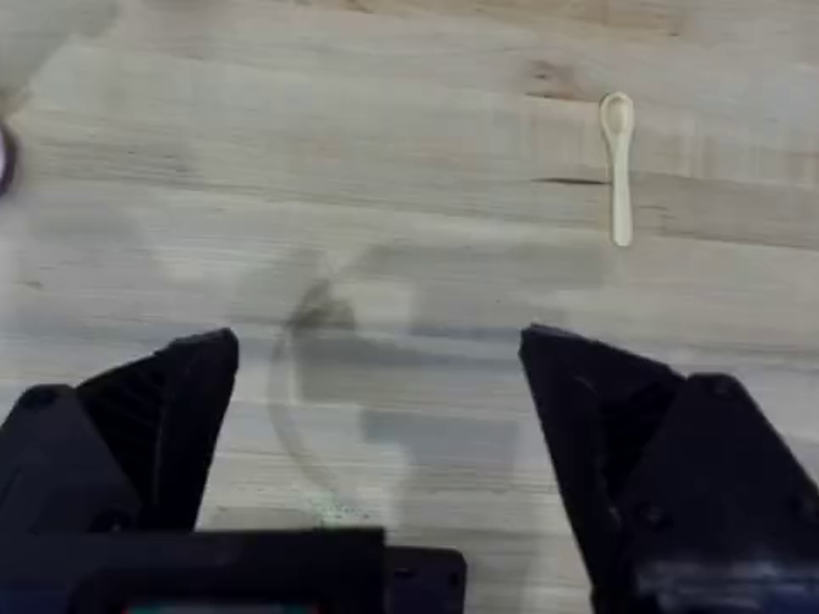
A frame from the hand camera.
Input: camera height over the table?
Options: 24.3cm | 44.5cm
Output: 44.5cm
